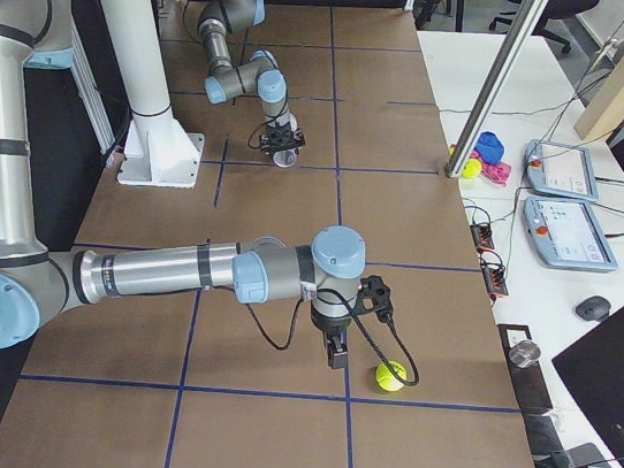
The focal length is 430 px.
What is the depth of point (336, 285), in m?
0.617
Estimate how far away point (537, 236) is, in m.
1.392
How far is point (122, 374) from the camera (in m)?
1.039
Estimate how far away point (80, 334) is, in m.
1.106
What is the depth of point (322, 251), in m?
0.588
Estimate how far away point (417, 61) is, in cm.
186.2
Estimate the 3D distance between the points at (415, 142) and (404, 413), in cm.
100.6
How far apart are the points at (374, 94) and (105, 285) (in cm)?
142.8
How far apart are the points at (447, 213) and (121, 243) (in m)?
1.016
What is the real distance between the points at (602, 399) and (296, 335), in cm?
66.3
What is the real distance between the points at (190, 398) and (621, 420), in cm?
90.9
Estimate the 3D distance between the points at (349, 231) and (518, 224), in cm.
114.6
